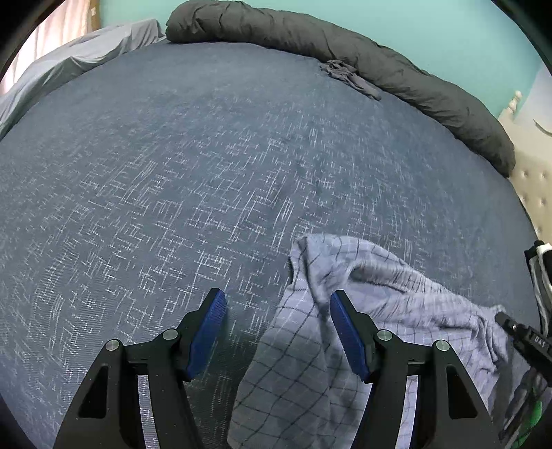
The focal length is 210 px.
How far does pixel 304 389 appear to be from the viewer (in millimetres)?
102

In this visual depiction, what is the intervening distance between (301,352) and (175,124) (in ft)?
0.87

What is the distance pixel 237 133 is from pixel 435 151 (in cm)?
48.4

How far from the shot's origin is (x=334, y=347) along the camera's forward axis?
12.6 centimetres

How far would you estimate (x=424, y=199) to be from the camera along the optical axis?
0.809 feet

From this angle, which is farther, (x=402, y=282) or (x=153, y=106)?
(x=153, y=106)

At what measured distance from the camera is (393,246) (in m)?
0.18

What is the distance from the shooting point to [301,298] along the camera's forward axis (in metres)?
0.13

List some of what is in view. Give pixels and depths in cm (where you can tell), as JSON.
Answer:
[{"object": "checked shorts", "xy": [293, 368], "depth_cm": 10.8}, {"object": "small grey rag", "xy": [348, 78], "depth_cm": 49.2}, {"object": "rolled dark duvet", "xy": [345, 48]}]

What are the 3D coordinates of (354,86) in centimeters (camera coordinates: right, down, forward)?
(22.2, -42.6, 46.8)

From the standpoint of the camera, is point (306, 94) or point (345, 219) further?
point (306, 94)

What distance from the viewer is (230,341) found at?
11.7 cm

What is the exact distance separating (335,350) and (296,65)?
66.1cm

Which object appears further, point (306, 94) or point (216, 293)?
point (306, 94)

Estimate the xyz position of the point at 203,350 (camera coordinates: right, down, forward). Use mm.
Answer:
(-31, 48, 75)

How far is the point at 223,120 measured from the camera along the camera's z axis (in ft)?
0.76

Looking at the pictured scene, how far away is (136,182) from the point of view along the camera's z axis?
156 millimetres

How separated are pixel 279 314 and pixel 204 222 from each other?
0.09m
